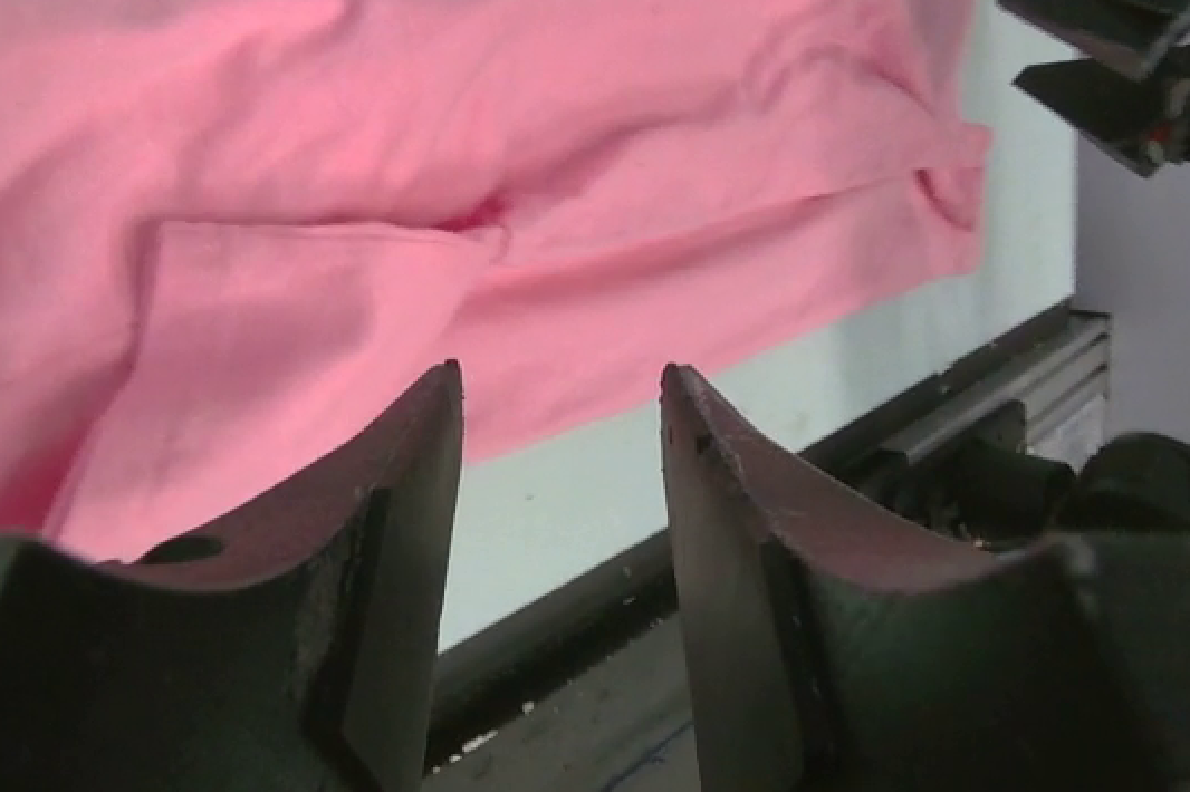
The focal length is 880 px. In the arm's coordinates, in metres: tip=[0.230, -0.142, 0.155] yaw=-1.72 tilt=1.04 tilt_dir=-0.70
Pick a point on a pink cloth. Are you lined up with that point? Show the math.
Pink cloth: pixel (181, 197)
Where the gripper would land if lowered vertically: (267, 330)
Gap right in the picture ≈ -0.020 m
Gap up in the picture ≈ 0.036 m
Picture right, in the arm's axes = (cos(yaw), sin(yaw)) = (cos(-1.72), sin(-1.72)) = (-0.149, -0.989)
Picture up, in the arm's axes = (-sin(yaw), cos(yaw)) = (0.989, -0.149)
Move = gap right × picture right + gap up × picture up = -0.020 × (-0.149, -0.989) + 0.036 × (0.989, -0.149) = (0.039, 0.014) m
Goal = tip + move = (0.230, -0.142) + (0.039, 0.014) = (0.269, -0.128) m
Length of the move = √(0.039² + 0.014²) = 0.041 m
Lined up (within 0.02 m)? 0.041 ≥ 0.02, so no
